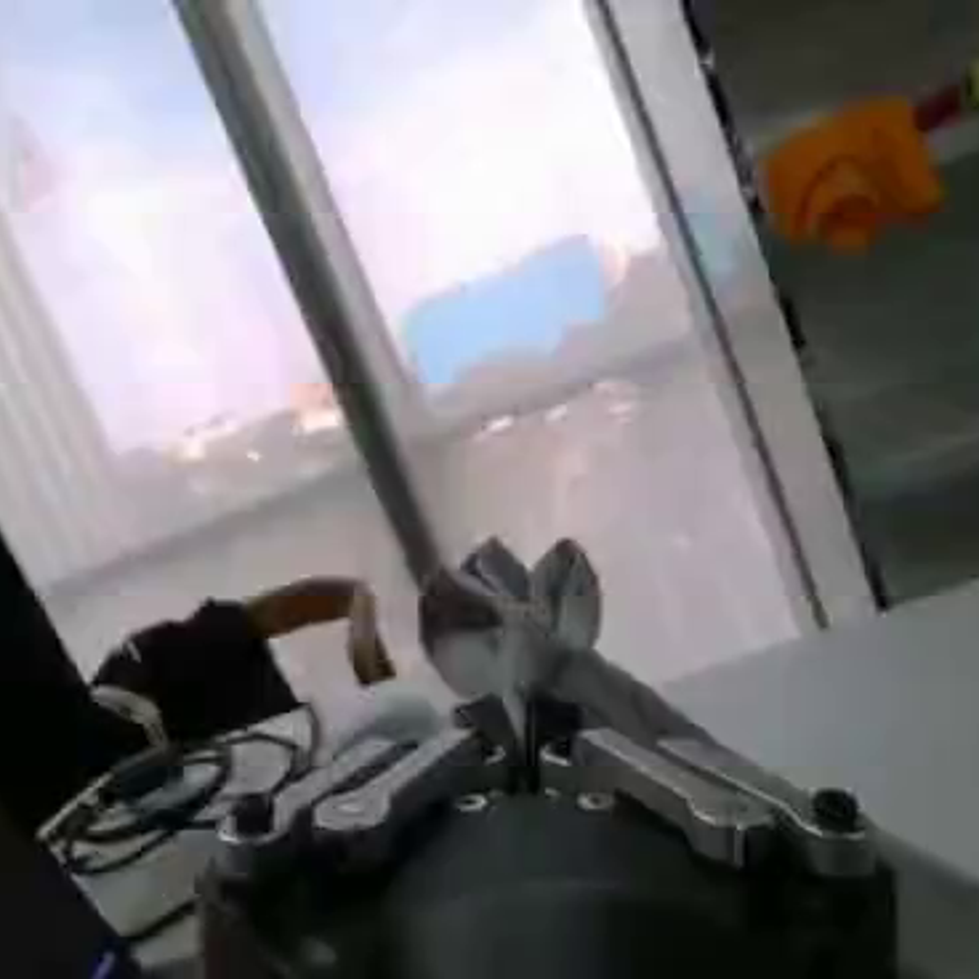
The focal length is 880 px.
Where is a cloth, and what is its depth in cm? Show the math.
Position in the image: (847, 174)
Endpoints: (821, 120), (877, 232)
Apparent span = √((877 - 821)² + (232 - 120)²) = 125 px
True span ≈ 14.9 cm
Depth = focal length · true span / apparent span = 880 · 14.9 / 125 = 104.9 cm
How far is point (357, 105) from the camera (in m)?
1.679
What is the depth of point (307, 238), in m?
1.762
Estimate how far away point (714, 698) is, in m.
0.592
